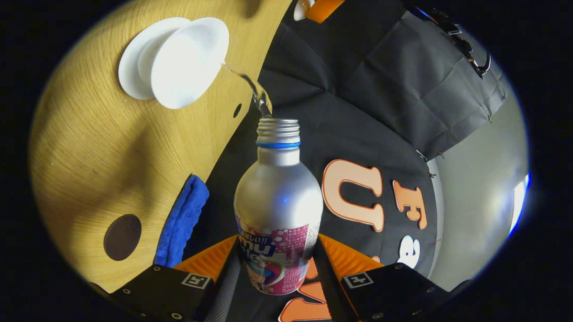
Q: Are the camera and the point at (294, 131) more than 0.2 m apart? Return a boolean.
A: False
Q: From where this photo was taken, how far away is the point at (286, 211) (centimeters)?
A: Somewhere near 8.7 cm.
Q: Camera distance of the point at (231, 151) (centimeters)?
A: Looks like 51.3 cm.
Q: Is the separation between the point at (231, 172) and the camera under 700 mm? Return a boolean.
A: True
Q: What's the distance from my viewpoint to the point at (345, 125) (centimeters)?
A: I'd say 65.1 cm.
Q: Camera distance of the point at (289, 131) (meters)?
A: The camera is 0.096 m from the point at (289, 131).
